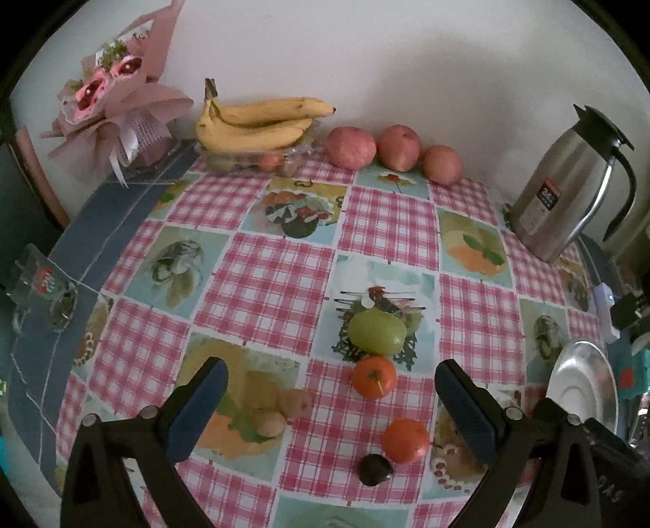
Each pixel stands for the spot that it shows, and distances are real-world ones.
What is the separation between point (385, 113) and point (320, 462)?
19.04 inches

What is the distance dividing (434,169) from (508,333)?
269mm

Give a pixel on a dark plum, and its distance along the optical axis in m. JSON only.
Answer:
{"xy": [376, 469], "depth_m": 0.153}

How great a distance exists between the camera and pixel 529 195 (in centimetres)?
28.3

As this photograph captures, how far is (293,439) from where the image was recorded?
180 millimetres

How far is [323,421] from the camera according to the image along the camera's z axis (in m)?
0.190

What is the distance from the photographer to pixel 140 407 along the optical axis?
0.173m

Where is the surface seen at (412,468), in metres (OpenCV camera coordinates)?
(0.074, 0.161, 0.168)

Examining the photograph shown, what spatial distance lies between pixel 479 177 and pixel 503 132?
0.361 feet

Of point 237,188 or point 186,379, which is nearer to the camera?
point 186,379

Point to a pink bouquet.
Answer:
[114,98]

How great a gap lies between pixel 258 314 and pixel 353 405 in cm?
12.4

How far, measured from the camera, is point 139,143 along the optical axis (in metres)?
0.265

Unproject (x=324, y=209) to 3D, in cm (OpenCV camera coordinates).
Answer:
(-0.6, -9.7, 31.0)

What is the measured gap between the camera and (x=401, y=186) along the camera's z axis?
35.2 centimetres

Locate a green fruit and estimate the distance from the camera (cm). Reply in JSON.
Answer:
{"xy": [378, 331], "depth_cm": 20.0}

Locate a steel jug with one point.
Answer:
[569,183]

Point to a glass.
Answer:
(45,293)

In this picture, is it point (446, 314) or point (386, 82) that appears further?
point (386, 82)

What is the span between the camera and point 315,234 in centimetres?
29.0

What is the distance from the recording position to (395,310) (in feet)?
0.809

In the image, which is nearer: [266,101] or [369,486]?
[369,486]
